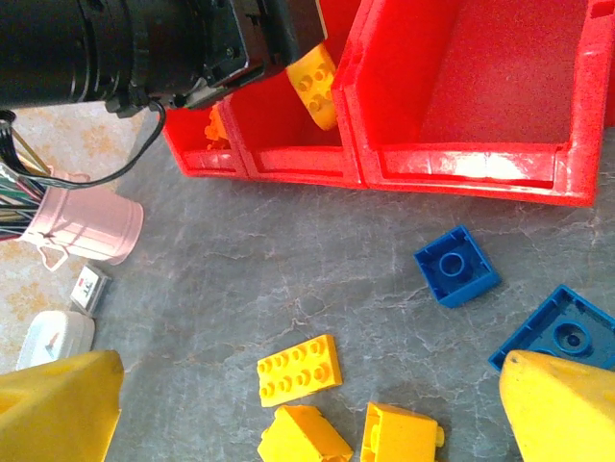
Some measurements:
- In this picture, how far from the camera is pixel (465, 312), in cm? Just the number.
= 20.7
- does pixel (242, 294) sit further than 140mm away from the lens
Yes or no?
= yes
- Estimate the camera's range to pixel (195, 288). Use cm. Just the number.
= 37.3
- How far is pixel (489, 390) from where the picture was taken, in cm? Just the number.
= 18.7
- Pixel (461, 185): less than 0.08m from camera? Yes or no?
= no
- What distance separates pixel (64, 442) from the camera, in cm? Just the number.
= 7.3
